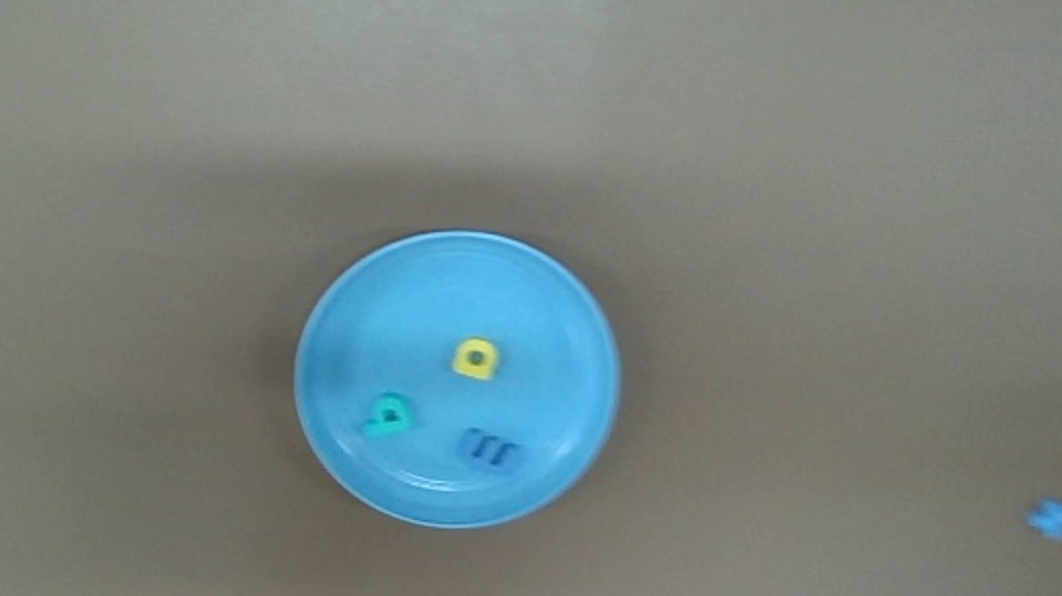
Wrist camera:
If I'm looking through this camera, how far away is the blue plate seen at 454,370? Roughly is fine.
It's roughly 20in from the lens.
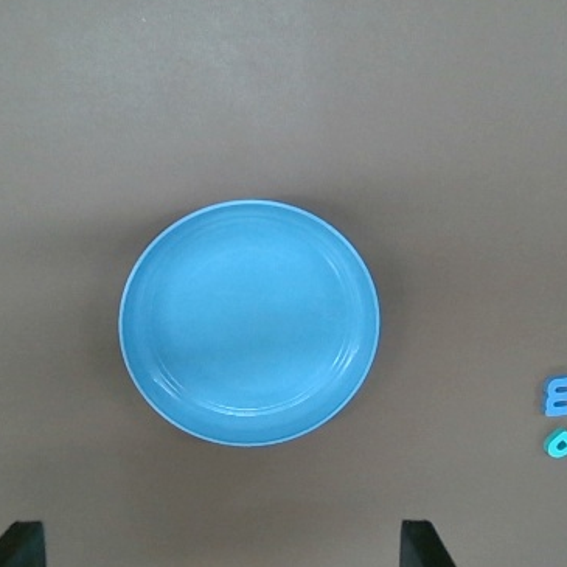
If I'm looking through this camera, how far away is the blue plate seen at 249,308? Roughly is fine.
It's roughly 19in from the lens.
